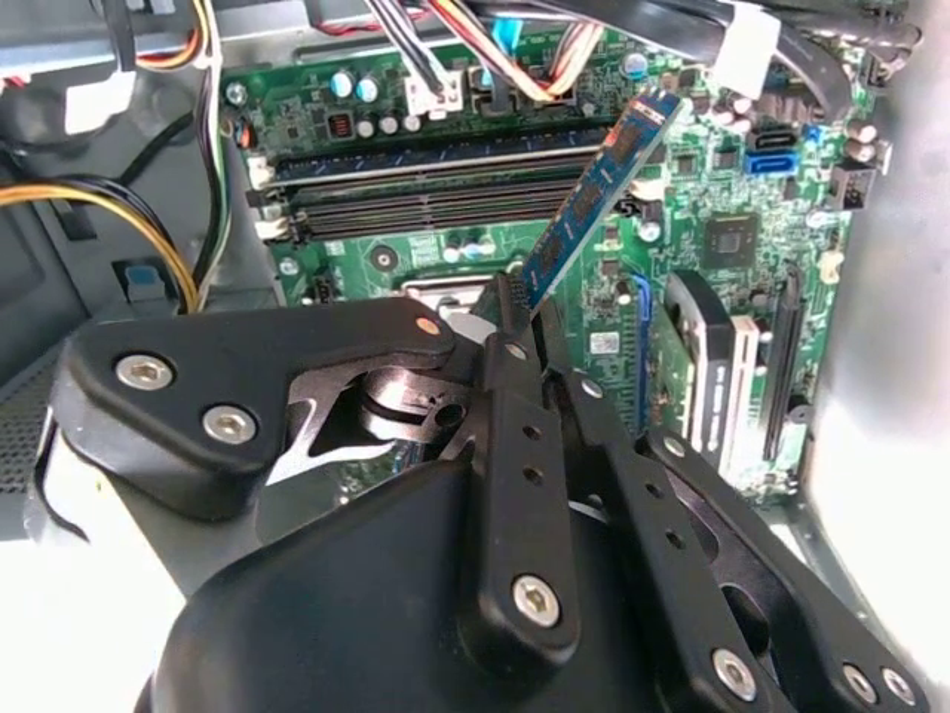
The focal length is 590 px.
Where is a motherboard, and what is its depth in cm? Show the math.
Position in the image: (728, 223)
Edge pixels: (224, 115), (835, 283)
Size in pixels = √((835 - 224)² + (283 - 115)²) = 634 px
Actual size ≈ 25.8 cm
Depth = focal length × actual size / size in pixels = 590 × 25.8 / 634 = 24.0 cm
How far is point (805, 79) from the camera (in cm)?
15.5
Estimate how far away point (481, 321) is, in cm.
14.2
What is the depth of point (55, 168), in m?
0.26
